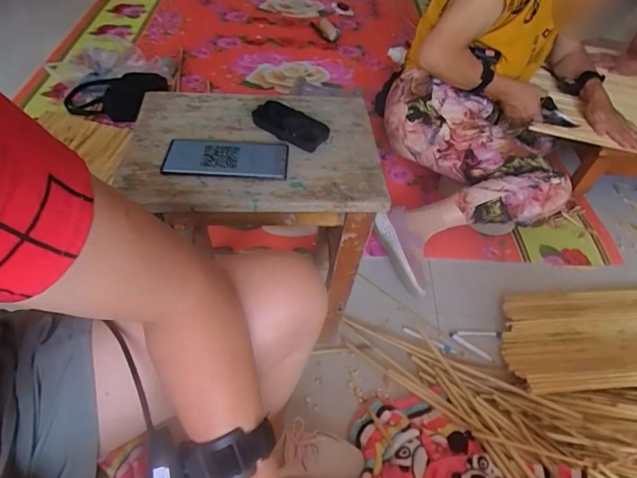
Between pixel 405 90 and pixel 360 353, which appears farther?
pixel 405 90

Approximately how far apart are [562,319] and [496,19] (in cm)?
68.6

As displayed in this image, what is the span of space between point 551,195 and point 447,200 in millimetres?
239

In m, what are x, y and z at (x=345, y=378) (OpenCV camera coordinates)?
(0.055, 0.285, 0.822)

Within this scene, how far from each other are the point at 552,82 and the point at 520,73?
245mm

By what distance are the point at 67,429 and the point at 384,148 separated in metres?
1.155

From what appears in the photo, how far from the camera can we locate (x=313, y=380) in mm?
817

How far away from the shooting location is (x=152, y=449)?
0.339 meters

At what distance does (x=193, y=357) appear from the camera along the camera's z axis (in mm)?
311

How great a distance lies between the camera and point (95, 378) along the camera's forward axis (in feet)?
1.258

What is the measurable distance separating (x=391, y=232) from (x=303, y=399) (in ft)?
1.401

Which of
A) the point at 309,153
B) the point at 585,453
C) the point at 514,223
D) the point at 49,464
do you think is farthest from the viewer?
the point at 514,223

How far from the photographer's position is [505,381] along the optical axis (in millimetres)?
832

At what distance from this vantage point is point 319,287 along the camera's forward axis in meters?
0.411

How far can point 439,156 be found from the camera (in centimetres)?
107.7

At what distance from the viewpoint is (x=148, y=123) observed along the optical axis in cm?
59.2

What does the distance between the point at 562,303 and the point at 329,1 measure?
1825 mm

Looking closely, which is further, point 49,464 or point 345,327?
point 345,327

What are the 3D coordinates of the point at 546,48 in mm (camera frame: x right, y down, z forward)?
(594, -498, 1055)

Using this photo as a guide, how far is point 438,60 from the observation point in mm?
960

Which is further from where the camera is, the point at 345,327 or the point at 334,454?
the point at 345,327

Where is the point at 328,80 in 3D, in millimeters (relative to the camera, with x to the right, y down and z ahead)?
(38, -617, 1570)

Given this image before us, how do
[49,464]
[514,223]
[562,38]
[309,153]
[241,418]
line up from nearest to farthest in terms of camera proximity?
[241,418] → [49,464] → [309,153] → [514,223] → [562,38]
